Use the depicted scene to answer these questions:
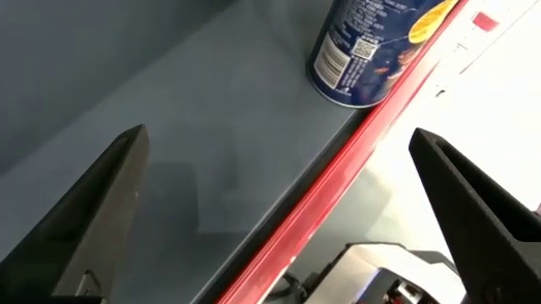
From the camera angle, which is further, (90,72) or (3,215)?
(90,72)

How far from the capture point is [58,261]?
6.9 centimetres

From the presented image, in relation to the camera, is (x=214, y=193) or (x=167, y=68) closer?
(x=214, y=193)

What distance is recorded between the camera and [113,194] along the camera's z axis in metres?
0.09

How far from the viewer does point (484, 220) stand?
8.7 centimetres

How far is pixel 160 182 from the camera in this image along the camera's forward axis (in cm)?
20.7

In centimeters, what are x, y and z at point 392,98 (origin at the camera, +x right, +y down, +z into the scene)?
(9.3, -4.1, 26.3)

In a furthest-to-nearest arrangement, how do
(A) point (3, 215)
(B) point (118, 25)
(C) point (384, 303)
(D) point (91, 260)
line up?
(C) point (384, 303), (B) point (118, 25), (A) point (3, 215), (D) point (91, 260)

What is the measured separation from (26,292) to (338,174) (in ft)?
0.64

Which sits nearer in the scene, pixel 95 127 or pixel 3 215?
pixel 3 215

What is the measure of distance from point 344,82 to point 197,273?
154 mm

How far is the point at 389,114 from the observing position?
0.26 meters

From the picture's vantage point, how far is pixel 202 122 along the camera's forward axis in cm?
22.9

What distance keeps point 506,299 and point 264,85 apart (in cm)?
19.8

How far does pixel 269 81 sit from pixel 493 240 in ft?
0.63

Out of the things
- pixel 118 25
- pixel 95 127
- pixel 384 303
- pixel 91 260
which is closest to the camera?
pixel 91 260

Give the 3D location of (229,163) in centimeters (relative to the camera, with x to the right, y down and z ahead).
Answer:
(-2.7, 0.8, 21.9)

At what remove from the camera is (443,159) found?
0.11 metres

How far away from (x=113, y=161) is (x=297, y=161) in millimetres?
140

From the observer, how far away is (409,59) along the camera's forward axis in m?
0.21

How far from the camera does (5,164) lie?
0.20 meters

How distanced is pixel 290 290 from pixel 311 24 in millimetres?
892

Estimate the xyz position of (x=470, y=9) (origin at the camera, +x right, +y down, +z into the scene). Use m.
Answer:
(0.189, -0.135, 0.328)
